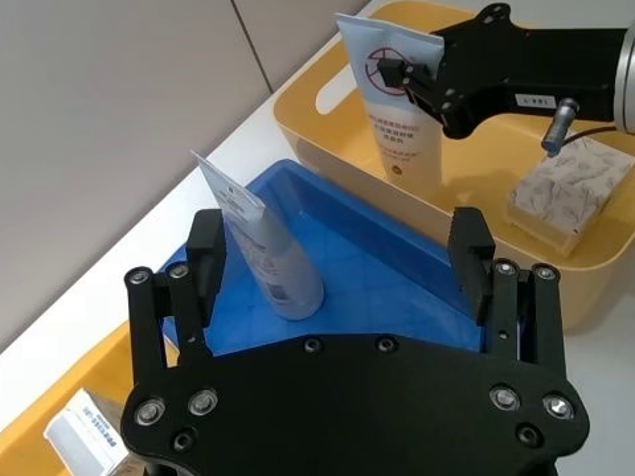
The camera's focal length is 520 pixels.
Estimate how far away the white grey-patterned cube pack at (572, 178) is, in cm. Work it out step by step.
Physical span ~ 9.9 cm
Opposite edges: (531, 233), (599, 143)
Apparent span = sqrt((599 - 531)**2 + (233 - 143)**2) = 113 px
Depth = focal length * physical span / apparent span = 520 * 9.9 / 113 = 45.6 cm
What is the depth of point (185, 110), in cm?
58.2
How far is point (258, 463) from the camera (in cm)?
9.2
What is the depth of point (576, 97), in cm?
25.5
